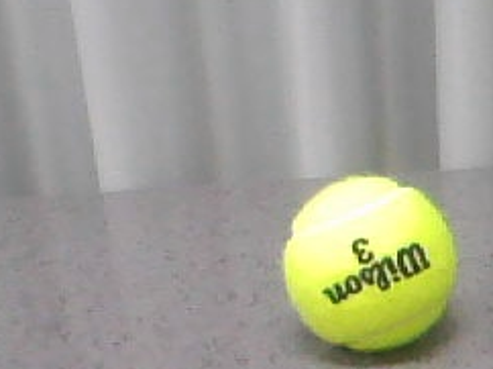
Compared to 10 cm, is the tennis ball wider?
no
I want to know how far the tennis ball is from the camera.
36.3 cm
